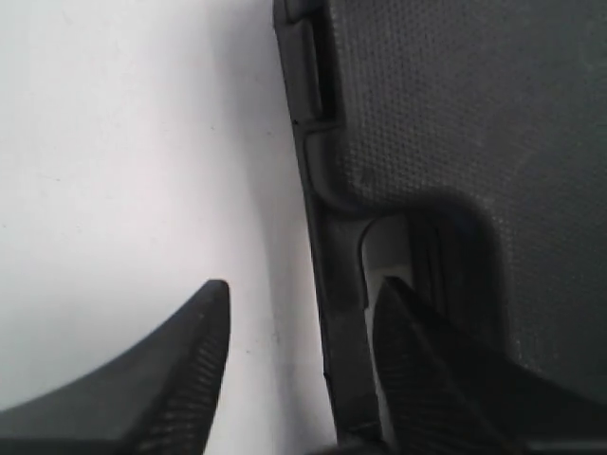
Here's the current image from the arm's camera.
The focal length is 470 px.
(1) What is the distance between pixel (519, 165) and pixel (520, 326), measured point to point, in centimeters? Roughly is fine. Use a full sentence.
Solution: Taking depth into account, pixel (519, 165) and pixel (520, 326) are 4 cm apart.
(2) Can you measure pixel (272, 375) to pixel (390, 23), in centimeters? Roughly is fine. Tell me briefly.
Solution: Between pixel (272, 375) and pixel (390, 23), the distance is 13 cm.
(3) How far back from the lens is pixel (511, 71), in centimeters? Roughly is fine. Tell me briefly.
Solution: Pixel (511, 71) lies at roughly 12 cm from the camera.
(4) Distance of pixel (508, 311) from the lens, in centimeters? Roughly is fine. Tell me briefly.
Solution: The depth at pixel (508, 311) is 13 cm.
(5) Is pixel (519, 165) less than 18 cm away from where the picture was taken?
Solution: yep
(6) pixel (272, 375) vs pixel (520, 326), which is further away
Use a full sentence.
Solution: Of the pair pixel (272, 375) and pixel (520, 326), the one farther out is pixel (272, 375).
